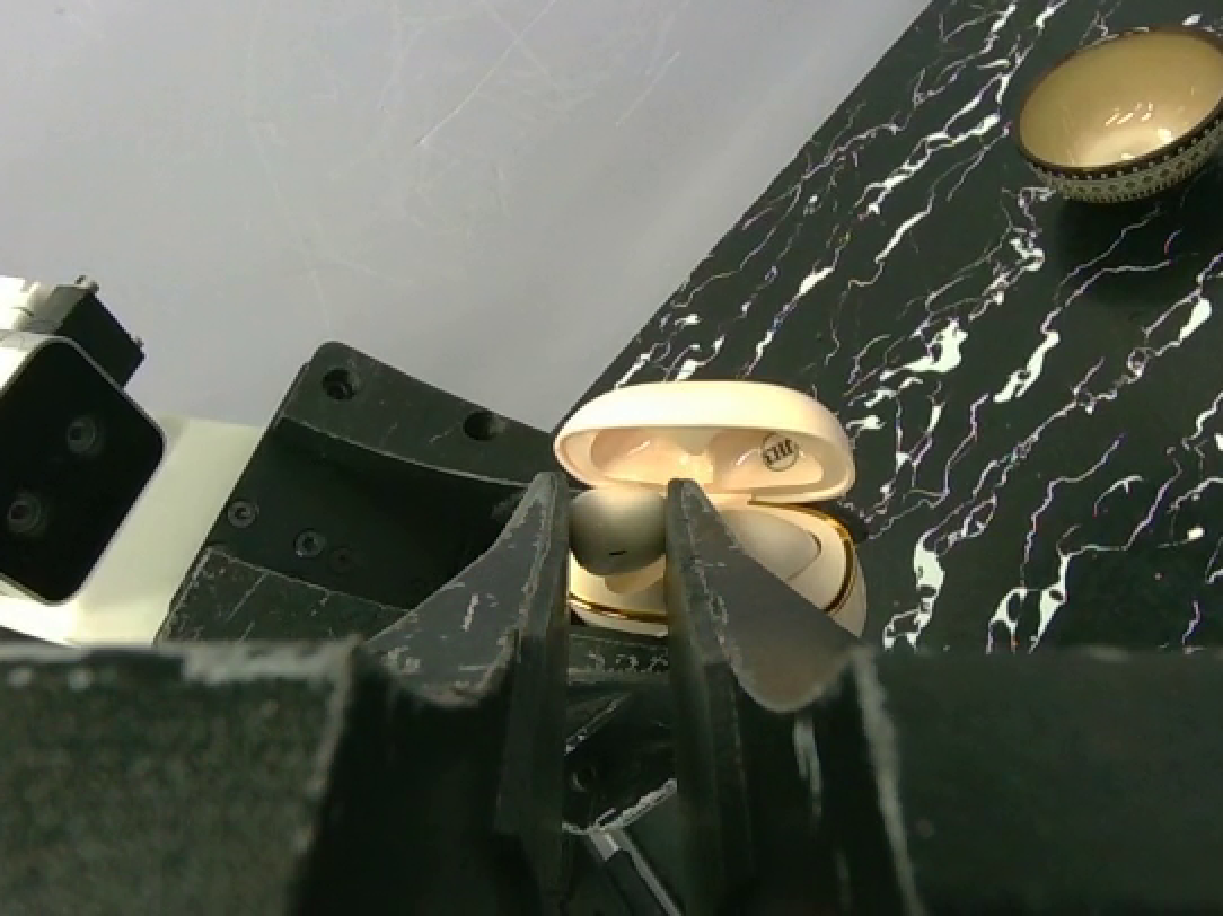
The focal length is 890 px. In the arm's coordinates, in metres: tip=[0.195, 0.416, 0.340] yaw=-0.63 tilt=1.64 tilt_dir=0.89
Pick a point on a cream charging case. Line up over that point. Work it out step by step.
Cream charging case: at (766, 452)
Where the gripper would land: (1099, 914)
Gap right in the image: about 0.022 m, ignoring height (the point only appears left of the landing spot because of the viewpoint)
Gap up in the image: about 0.006 m
Image right, in the arm's axes = (cos(yaw), sin(yaw)) = (cos(-0.63), sin(-0.63)) = (0.808, -0.589)
Image up, in the arm's axes = (-sin(yaw), cos(yaw)) = (0.589, 0.808)
Move = gap right * image right + gap up * image up = 0.022 * (0.808, -0.589) + 0.006 * (0.589, 0.808) = (0.021, -0.008) m
Goal = tip + move = (0.195, 0.416) + (0.021, -0.008) = (0.216, 0.408) m
Distance to move = sqrt(0.021^2 + (-0.008)^2) = 0.022 m
Lined up to begin with (within 0.02 m)? 0.022 >= 0.02, so no
